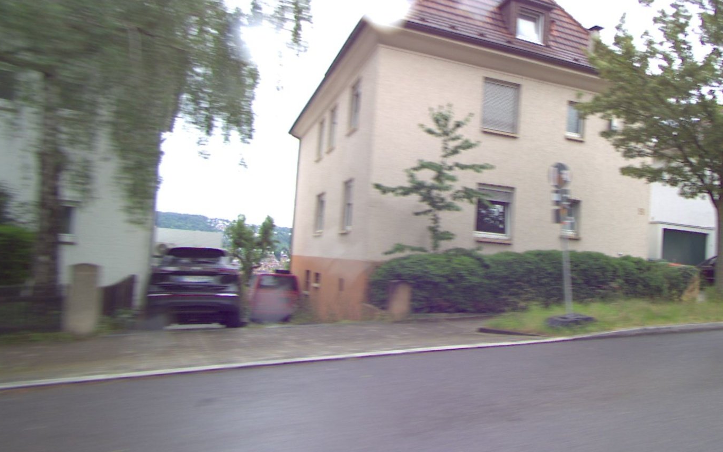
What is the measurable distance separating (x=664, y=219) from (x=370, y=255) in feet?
46.4

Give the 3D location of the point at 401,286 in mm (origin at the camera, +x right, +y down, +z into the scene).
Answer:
(899, 1294, 11506)

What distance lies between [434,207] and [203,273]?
5.47 metres

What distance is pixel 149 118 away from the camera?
9427 millimetres

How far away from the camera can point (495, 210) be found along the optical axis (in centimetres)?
1701

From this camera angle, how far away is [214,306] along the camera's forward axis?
1030 centimetres

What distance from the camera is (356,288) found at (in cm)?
1383

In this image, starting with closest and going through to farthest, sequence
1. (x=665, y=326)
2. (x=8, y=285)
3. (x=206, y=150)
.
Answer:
(x=665, y=326) → (x=8, y=285) → (x=206, y=150)

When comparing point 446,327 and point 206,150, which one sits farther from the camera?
point 206,150

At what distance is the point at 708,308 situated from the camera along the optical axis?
9504mm

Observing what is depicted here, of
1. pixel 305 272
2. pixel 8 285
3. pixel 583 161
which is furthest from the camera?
pixel 305 272

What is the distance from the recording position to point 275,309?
66.9 ft

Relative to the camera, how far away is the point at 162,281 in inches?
399

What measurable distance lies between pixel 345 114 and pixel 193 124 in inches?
270

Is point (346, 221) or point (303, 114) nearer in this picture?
point (346, 221)

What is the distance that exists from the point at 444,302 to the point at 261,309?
1023cm

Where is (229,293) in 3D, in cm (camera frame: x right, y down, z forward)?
(-252, 126, 1045)

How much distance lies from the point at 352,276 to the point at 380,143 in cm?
354

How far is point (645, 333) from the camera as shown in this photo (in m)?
7.98

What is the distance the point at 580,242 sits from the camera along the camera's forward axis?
15.6 meters

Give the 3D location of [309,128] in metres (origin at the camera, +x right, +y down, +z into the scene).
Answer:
(-2.21, -4.12, 23.37)

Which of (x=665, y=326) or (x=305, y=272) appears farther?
(x=305, y=272)

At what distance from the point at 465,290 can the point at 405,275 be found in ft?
5.10
